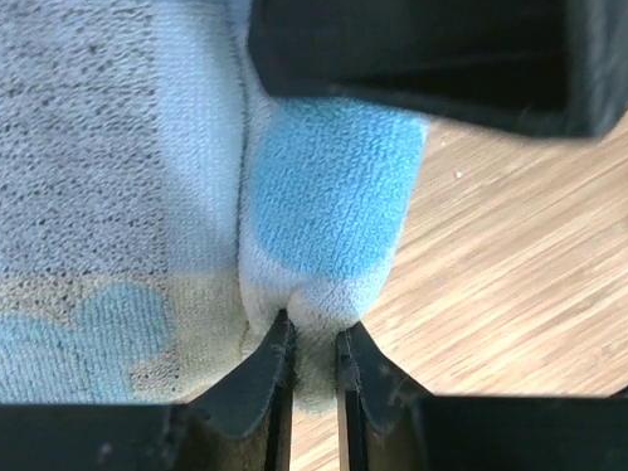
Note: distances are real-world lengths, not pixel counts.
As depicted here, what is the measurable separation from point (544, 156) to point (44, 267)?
0.153 m

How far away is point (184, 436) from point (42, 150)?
0.096 meters

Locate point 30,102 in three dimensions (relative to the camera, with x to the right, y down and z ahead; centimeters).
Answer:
(-6.0, -2.8, 10.8)

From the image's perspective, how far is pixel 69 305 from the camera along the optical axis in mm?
126

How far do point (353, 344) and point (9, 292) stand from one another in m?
0.085

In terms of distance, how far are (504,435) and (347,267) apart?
0.285 ft

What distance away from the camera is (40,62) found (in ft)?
0.348

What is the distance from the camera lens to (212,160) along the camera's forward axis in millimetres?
121

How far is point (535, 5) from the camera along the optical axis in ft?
0.187

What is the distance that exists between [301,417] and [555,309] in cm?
11.0

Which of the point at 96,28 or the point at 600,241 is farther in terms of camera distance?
the point at 600,241

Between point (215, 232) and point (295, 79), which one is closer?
point (295, 79)

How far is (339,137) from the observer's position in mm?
111

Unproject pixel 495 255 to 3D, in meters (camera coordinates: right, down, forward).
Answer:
(0.065, 0.007, 0.175)

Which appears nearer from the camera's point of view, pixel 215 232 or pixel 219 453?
pixel 219 453

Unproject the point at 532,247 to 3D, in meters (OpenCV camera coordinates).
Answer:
(0.081, 0.004, 0.178)

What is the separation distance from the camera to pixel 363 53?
8.3cm

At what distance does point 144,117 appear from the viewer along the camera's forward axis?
114mm

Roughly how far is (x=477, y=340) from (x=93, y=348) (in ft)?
0.446

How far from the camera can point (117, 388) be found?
5.33 inches

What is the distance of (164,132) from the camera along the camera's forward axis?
0.116 meters

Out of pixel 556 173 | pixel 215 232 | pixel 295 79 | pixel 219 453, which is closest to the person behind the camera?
pixel 219 453

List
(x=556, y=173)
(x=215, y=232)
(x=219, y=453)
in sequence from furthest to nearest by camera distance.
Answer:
1. (x=556, y=173)
2. (x=215, y=232)
3. (x=219, y=453)
